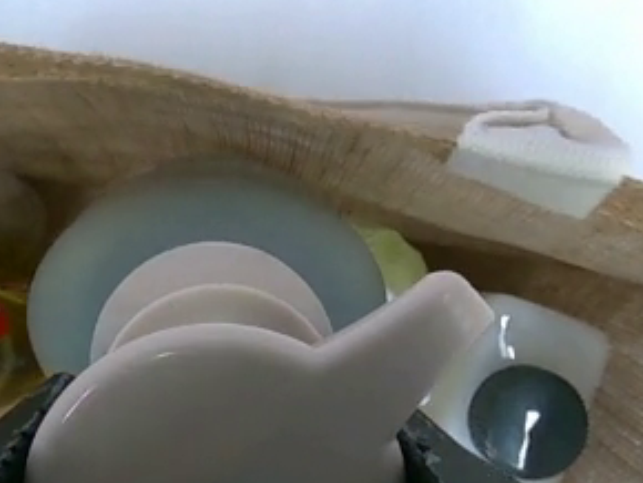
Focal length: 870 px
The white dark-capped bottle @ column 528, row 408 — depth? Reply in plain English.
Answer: About 0.277 m from the camera.
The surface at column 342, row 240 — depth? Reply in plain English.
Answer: About 0.199 m from the camera.
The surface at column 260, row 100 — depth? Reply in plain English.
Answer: About 0.204 m from the camera.
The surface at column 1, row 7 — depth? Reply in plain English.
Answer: About 0.437 m from the camera.
